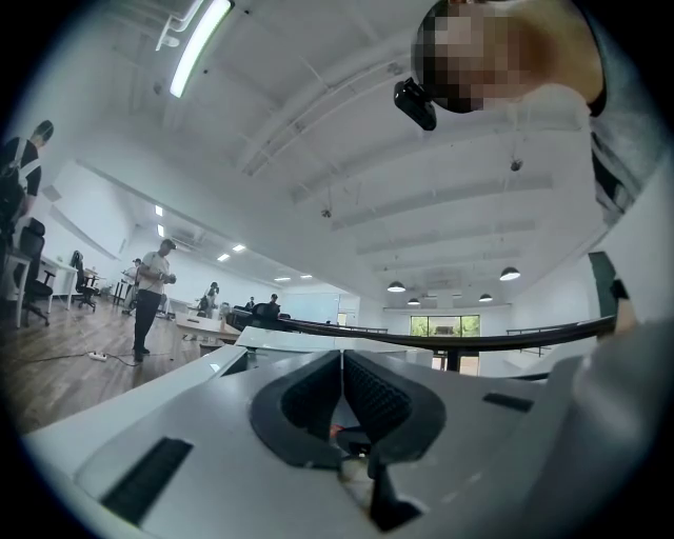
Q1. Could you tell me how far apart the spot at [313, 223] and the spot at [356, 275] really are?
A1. The Euclidean distance from the spot at [313, 223] to the spot at [356, 275] measures 2.35 meters.

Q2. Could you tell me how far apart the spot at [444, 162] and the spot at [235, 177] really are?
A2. The Euclidean distance from the spot at [444, 162] to the spot at [235, 177] measures 3.75 meters.

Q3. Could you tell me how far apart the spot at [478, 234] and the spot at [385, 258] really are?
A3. The Euclidean distance from the spot at [478, 234] to the spot at [385, 258] measures 3.02 meters.

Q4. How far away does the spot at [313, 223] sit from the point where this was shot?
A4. The picture puts the spot at [313, 223] at a depth of 3.96 meters.

